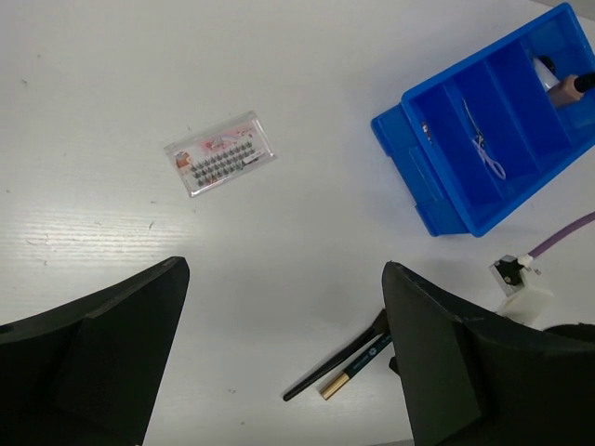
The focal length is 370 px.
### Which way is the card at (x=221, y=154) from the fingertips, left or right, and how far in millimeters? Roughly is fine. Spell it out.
eighty-seven millimetres to the left

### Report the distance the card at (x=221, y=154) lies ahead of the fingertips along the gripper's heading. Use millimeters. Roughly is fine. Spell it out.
two hundred sixty-one millimetres

